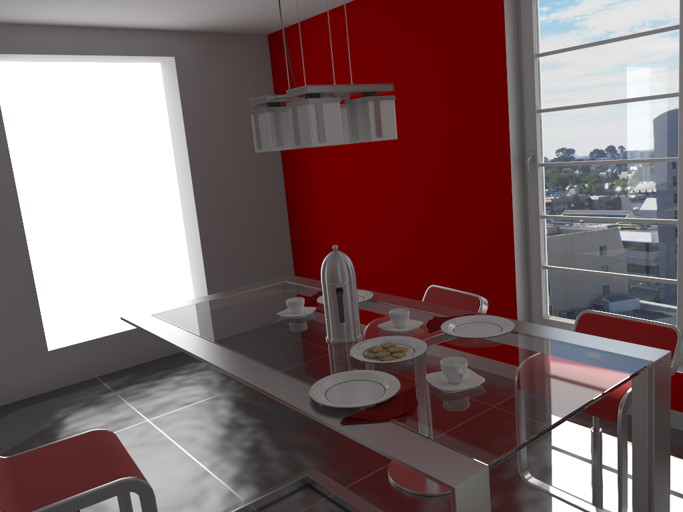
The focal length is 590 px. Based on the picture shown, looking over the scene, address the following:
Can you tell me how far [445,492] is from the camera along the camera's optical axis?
8.67 feet

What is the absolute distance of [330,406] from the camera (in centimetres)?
129

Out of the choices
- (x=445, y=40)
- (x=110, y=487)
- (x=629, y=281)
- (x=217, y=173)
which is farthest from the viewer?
(x=217, y=173)

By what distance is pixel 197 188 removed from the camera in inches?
195

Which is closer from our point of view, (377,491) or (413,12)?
(377,491)

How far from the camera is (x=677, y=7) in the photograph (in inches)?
109

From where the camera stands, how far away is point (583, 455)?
285 cm

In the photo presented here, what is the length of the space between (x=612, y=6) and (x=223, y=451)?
310 centimetres

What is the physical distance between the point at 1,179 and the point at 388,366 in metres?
3.63

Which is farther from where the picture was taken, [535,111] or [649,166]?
[535,111]

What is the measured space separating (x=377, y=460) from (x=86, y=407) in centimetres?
217

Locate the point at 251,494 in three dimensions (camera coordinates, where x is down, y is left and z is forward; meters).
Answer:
(1.13, 0.43, 2.79)

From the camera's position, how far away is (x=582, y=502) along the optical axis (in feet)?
6.66

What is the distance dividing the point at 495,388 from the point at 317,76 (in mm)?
3919

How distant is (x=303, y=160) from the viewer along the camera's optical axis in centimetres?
516

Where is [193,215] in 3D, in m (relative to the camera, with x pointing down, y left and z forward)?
(-0.35, 1.26, 5.03)

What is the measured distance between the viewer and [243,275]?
209 inches

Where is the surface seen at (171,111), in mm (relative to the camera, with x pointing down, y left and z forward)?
(-1223, 1437, 4987)

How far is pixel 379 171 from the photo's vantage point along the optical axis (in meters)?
4.42

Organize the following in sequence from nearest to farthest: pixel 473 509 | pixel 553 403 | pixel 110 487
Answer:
pixel 473 509 → pixel 553 403 → pixel 110 487

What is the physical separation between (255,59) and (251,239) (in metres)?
1.58

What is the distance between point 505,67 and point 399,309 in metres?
2.15

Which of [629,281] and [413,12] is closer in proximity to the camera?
[629,281]
